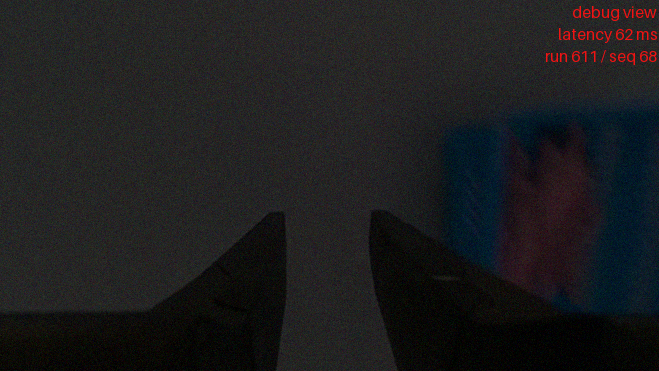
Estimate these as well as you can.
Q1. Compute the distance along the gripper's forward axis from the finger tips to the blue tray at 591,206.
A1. around 0.096 m

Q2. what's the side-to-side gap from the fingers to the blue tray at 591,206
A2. right: 0.147 m

